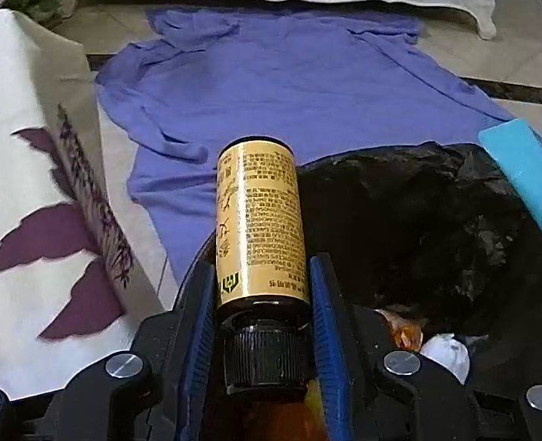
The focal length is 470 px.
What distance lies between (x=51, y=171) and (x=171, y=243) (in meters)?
0.764

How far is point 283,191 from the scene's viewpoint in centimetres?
12.6

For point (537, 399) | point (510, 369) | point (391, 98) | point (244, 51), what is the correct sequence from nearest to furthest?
point (537, 399), point (510, 369), point (391, 98), point (244, 51)

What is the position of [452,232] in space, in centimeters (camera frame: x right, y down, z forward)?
(13.1, 1.1, 32.4)

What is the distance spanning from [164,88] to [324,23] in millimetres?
609

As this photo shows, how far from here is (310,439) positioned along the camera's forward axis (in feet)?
0.933

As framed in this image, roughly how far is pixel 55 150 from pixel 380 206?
21.2cm

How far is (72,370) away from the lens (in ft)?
0.445

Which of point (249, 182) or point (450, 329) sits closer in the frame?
point (249, 182)

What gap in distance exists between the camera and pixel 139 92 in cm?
123.6

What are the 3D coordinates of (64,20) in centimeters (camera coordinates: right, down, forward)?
(-77.2, -72.3, 151.5)

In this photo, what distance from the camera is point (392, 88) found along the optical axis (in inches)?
50.32

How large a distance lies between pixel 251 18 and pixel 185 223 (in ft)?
2.868

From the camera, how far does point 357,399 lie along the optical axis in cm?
7.7

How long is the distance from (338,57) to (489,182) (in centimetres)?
116.7

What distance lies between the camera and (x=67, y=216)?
0.577 feet

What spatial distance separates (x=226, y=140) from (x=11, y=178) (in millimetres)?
952

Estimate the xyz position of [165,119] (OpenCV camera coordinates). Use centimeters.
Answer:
(-26.9, -25.4, 116.4)

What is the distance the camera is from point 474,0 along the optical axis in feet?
4.703

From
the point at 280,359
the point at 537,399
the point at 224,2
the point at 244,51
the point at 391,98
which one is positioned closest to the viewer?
the point at 537,399

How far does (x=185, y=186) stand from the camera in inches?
40.76

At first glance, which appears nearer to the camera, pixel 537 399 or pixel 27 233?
pixel 537 399

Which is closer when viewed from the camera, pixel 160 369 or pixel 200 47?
pixel 160 369
